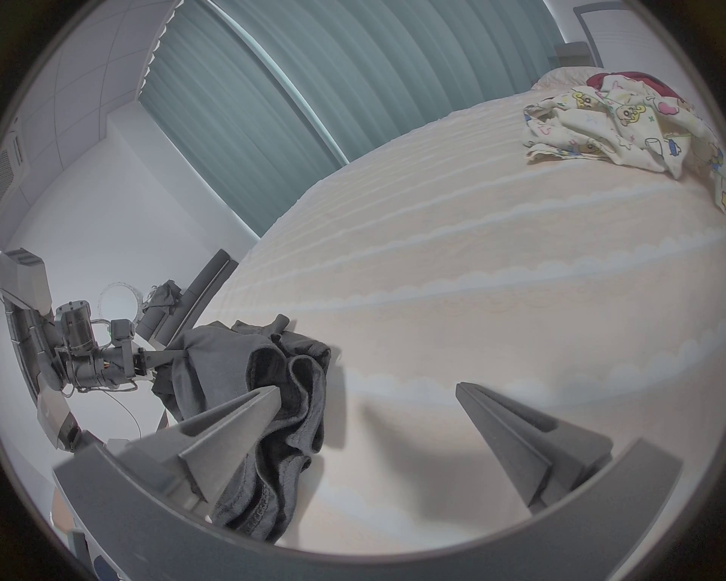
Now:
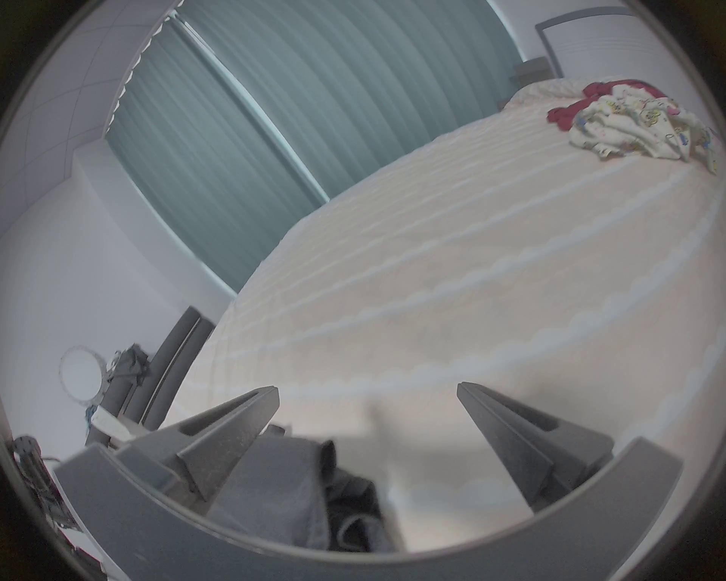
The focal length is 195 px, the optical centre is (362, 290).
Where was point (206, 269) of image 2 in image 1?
[236, 218]
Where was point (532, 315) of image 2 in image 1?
[333, 287]
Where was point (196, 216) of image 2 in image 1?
[228, 170]
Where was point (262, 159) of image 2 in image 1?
[289, 121]
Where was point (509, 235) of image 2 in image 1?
[372, 233]
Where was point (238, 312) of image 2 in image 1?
[250, 260]
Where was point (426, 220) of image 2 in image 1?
[356, 211]
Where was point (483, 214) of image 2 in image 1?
[379, 213]
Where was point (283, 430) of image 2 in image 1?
[240, 326]
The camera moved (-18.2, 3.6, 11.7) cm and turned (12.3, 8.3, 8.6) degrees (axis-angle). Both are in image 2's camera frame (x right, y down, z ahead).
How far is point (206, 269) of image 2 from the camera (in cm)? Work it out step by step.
In image 1: (236, 218)
Lens distortion: too large to triangulate
Depth by eye: about 178.5 cm
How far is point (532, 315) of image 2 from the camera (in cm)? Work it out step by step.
In image 1: (333, 287)
Lens distortion: too large to triangulate
Depth by eye: about 10.7 cm
